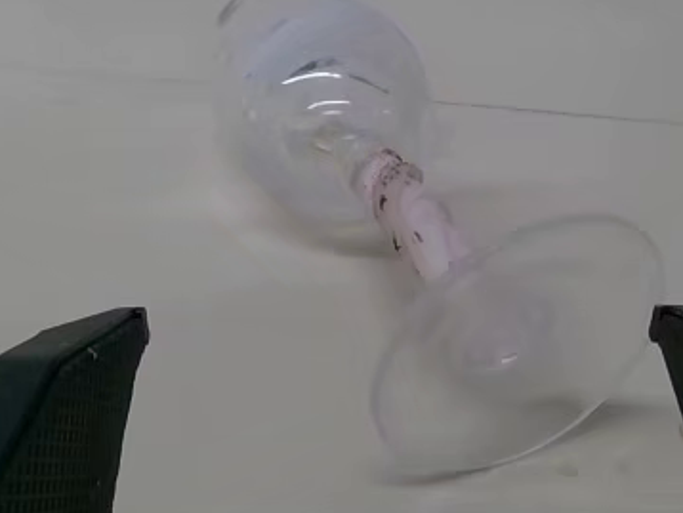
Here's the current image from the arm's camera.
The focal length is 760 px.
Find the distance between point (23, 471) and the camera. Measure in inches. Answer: roughly 2.5 in
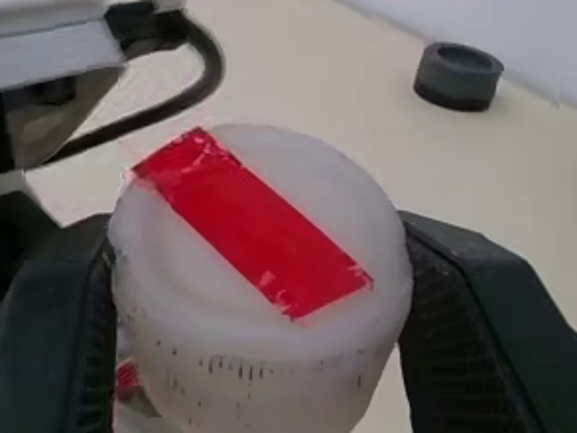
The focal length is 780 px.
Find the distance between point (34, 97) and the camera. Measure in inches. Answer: roughly 5.2 in
